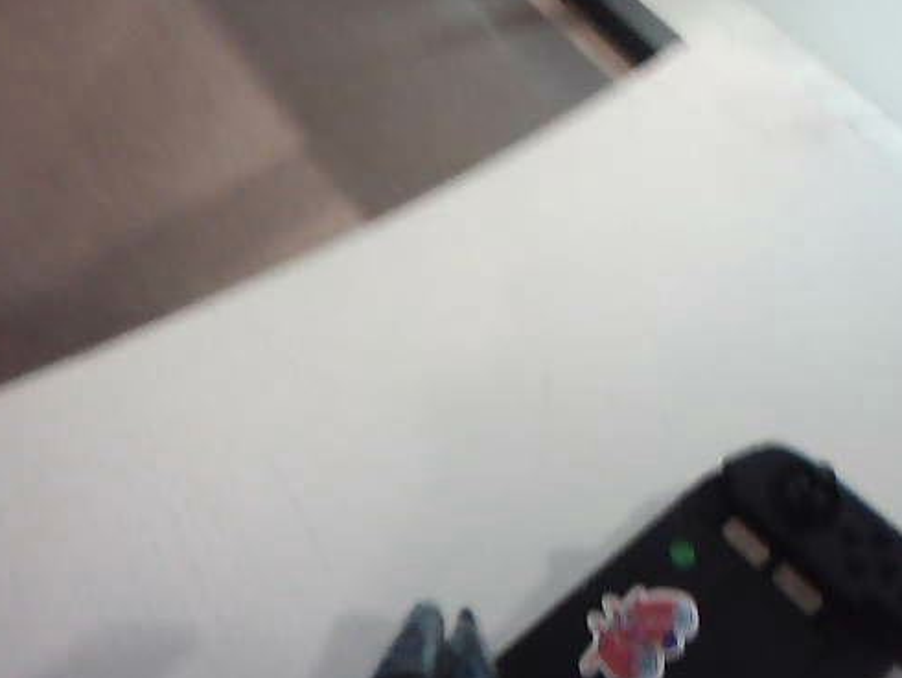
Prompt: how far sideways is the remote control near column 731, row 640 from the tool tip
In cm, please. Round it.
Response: 9 centimetres right

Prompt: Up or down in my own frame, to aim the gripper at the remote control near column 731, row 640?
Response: Down

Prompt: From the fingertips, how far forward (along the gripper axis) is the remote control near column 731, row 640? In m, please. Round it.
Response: About 0.16 metres

